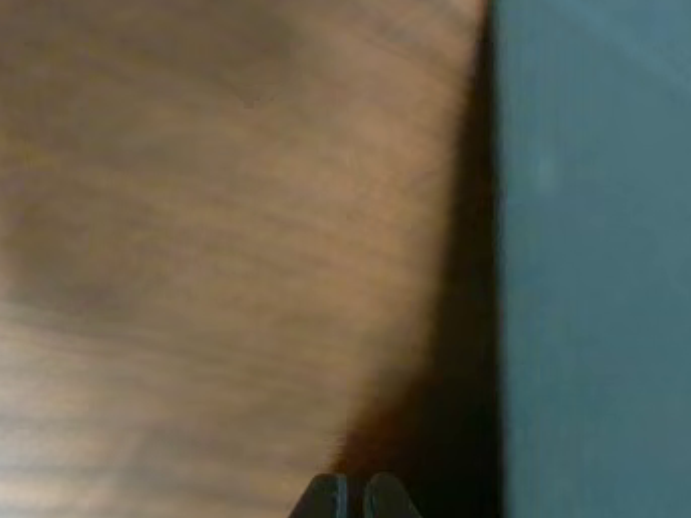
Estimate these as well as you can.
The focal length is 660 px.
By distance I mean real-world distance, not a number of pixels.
Tell me how far it is between the point at (186, 269) and the point at (47, 127). A rough figure will do.
Around 4 centimeters
Could you estimate how far the point at (327, 162) is from the camera? A rough figure will do.
Around 17 centimeters
Find out if the point at (194, 438) is farther than 6.9 centimeters from the camera
Yes
Tell me how far into the scene the point at (313, 311) sits, measured from the camera. A rough figure will do.
Around 17 centimeters
When you look at this picture and think about how far things are from the camera, which would you say is nearer, the point at (383, 504) or the point at (47, 127)?
The point at (383, 504)
Work out how far the point at (119, 269) is from the camera's viewpoint. A rough figure will do.
Around 14 centimeters
depth of the point at (186, 269)
A rough figure will do.
Around 15 centimeters
